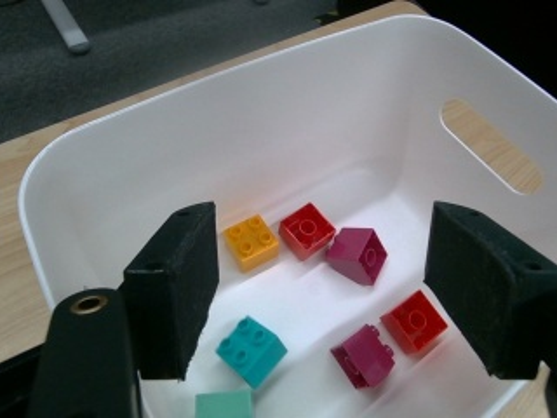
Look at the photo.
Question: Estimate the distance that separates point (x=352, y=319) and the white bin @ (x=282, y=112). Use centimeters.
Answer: 15.7 cm

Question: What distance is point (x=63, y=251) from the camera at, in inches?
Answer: Somewhere near 6.6 in.

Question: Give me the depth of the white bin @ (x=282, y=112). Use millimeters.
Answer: The camera is 241 mm from the white bin @ (x=282, y=112).

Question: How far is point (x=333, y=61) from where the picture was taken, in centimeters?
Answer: Maybe 23.3 cm.

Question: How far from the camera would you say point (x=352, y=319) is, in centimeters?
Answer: Point (x=352, y=319) sits about 27.8 cm away.

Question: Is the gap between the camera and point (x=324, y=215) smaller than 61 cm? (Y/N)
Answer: Y

